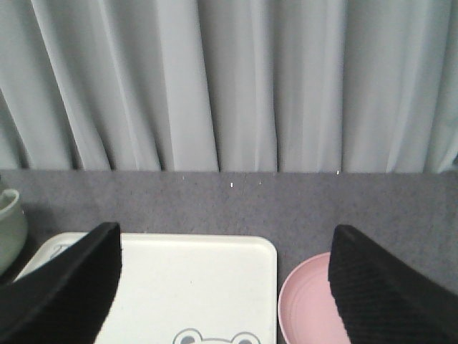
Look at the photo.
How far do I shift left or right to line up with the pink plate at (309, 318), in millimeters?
right 105
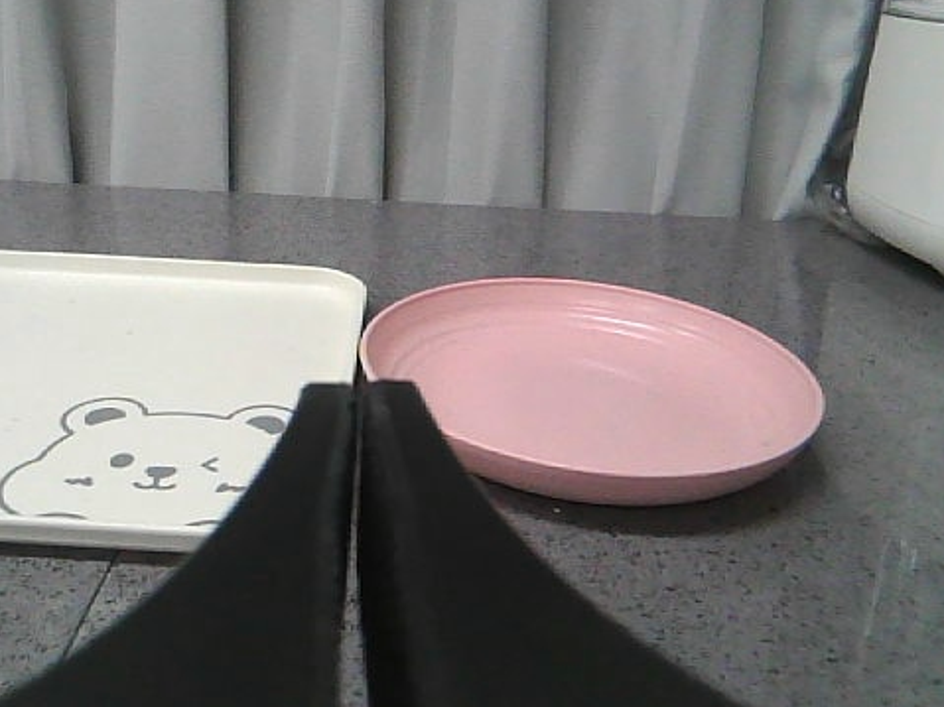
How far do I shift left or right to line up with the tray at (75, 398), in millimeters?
left 125
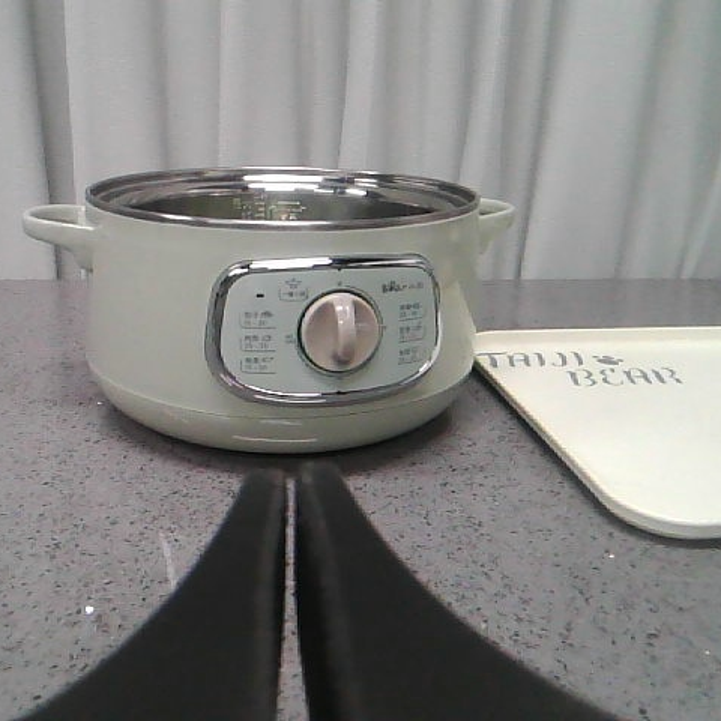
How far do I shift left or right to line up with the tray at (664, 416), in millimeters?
right 240
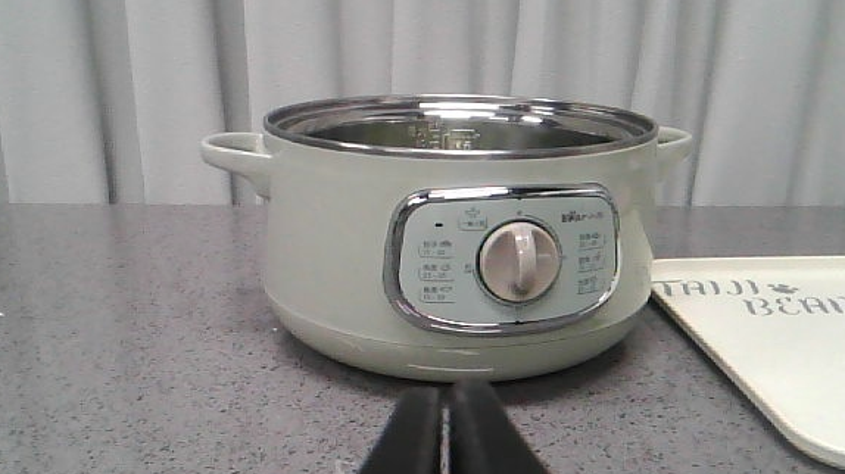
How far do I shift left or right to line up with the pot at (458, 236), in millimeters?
right 12
